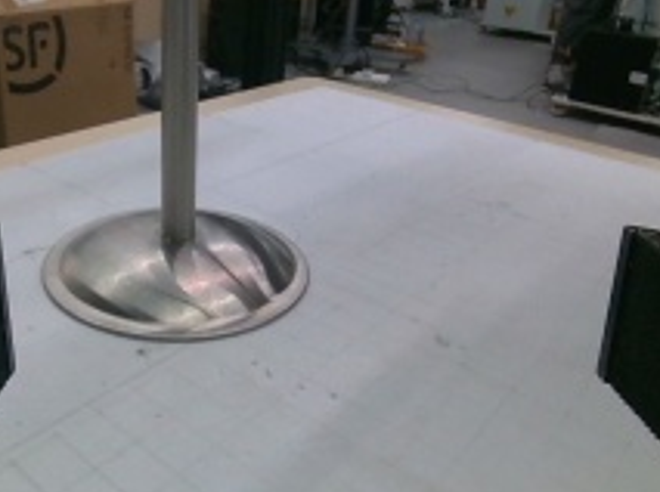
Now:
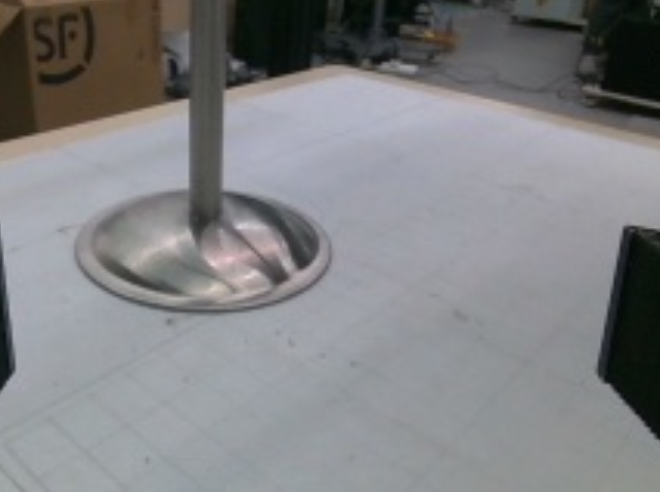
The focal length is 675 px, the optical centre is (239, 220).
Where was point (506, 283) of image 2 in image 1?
[487, 305]
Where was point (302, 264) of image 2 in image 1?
[278, 288]
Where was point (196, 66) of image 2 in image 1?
[168, 76]
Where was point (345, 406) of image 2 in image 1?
[326, 443]
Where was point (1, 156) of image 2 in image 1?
out of view
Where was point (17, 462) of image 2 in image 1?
out of view
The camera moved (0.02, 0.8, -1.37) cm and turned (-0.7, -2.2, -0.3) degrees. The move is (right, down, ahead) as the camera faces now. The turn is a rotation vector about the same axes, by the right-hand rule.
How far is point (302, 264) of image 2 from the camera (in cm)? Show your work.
In image 1: (278, 288)
Lens distortion: small
With the camera's turn undone = (278, 288) rotated by (0.7, 2.2, 0.3) degrees = (304, 280)
Parallax in y = 280 - 264 = 16 px
Pixels from centre = 280 - 220 = 60 px
Depth = (focal length × move down - pixels from centre × move ahead) / parallax = (675 × 0.8 - 60 × (-1.37)) / 16 = (540 - (-82.2)) / 16 = 622.2 / 16 = 38.9 cm
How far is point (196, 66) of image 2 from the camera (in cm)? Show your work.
In image 1: (168, 76)
Lens distortion: small
With the camera's turn undone = (168, 76) rotated by (0.7, 2.2, 0.3) degrees = (195, 68)
Parallax in y = 68 - 66 = 2 px, too small to triangulate
Depth ≈ 35.6 cm
